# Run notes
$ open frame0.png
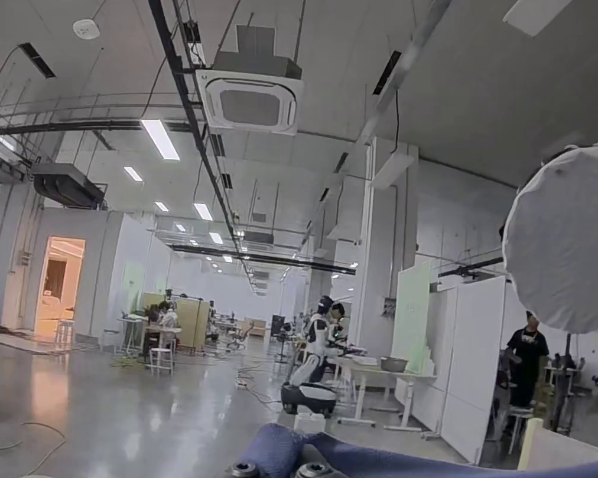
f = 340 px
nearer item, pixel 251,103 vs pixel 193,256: Pixel 251,103.
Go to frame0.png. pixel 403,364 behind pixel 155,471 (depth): 1.98m.
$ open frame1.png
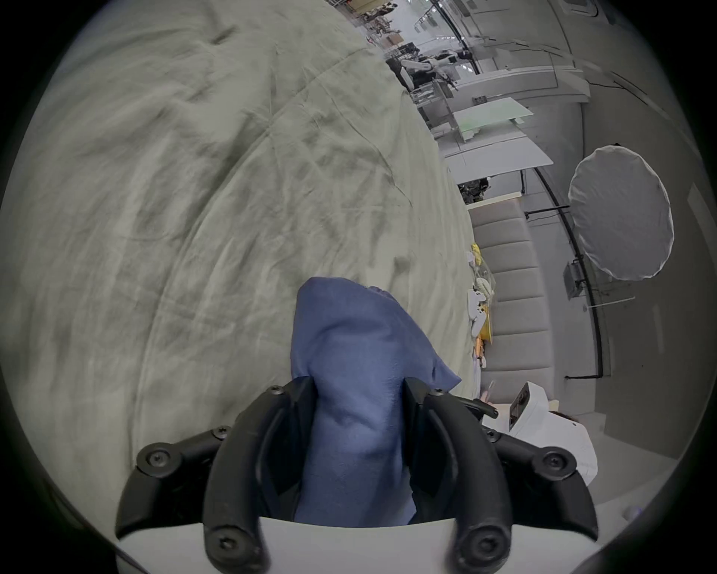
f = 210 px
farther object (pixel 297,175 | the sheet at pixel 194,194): Pixel 297,175.
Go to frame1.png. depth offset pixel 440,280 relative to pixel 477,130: -2.27m.
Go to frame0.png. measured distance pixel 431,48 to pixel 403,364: 4.41m.
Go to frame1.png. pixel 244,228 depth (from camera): 0.09m.
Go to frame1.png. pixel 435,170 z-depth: 0.53m.
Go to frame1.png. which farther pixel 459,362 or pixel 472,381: Pixel 472,381.
